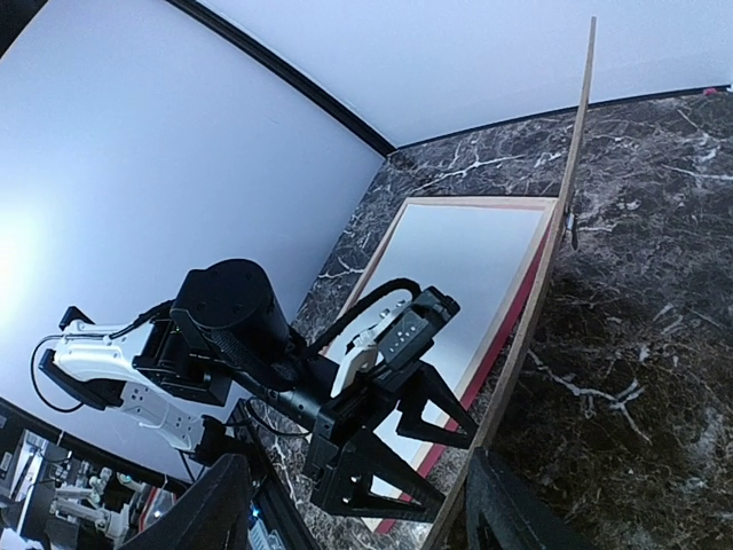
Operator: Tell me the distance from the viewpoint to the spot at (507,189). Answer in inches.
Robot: 20 inches
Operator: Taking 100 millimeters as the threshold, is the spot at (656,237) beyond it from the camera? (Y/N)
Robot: Y
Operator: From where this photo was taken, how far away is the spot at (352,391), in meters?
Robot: 0.25 meters
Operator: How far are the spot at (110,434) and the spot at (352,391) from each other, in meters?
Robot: 0.81 meters
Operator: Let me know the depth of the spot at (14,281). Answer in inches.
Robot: 24 inches
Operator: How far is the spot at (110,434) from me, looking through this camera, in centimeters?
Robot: 74 centimeters
